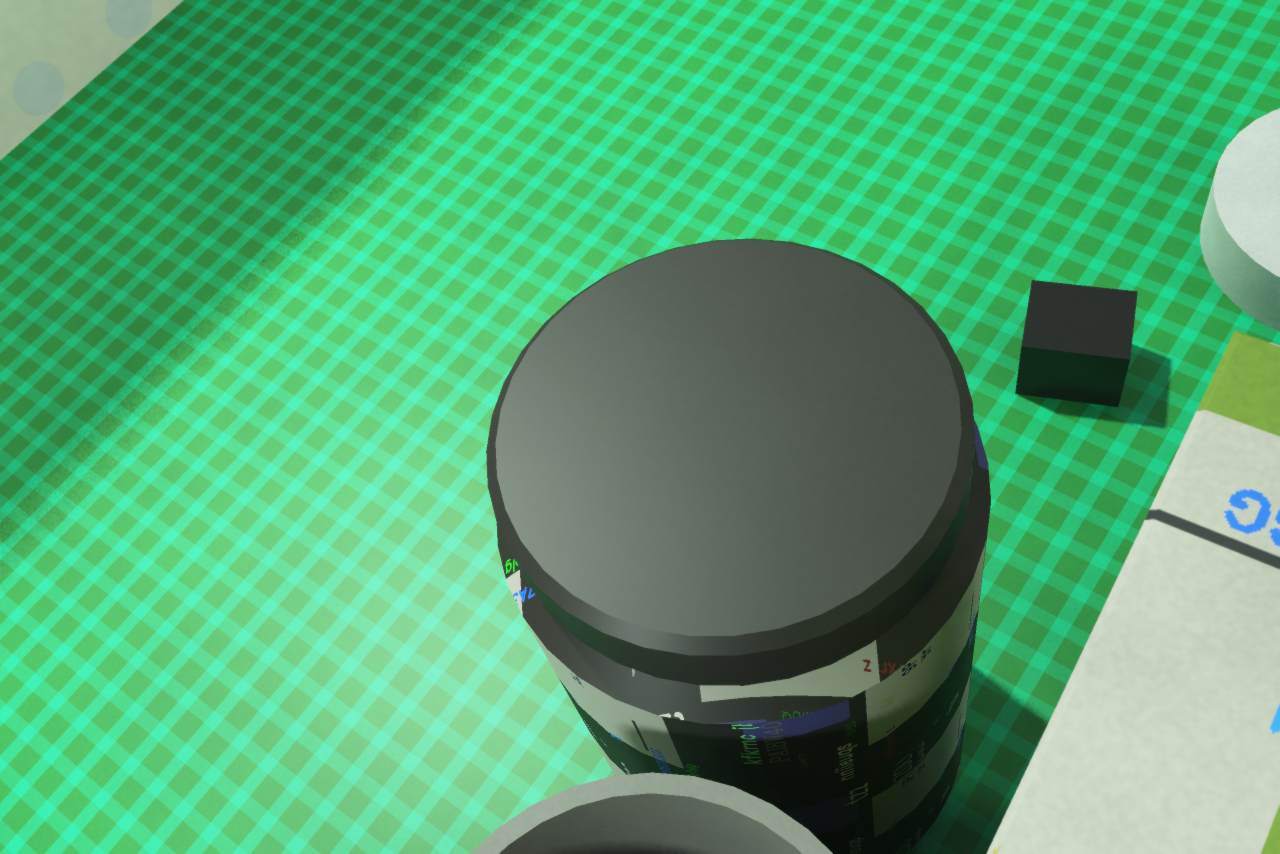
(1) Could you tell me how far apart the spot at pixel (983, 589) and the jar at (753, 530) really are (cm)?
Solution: about 14.9cm
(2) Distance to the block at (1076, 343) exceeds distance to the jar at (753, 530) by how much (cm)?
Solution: about 13.9cm
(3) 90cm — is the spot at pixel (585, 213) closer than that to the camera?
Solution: yes
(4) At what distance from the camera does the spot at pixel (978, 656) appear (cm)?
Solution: about 30.7cm
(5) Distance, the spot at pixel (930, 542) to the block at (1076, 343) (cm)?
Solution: about 16.2cm
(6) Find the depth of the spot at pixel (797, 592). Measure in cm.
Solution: about 17.8cm
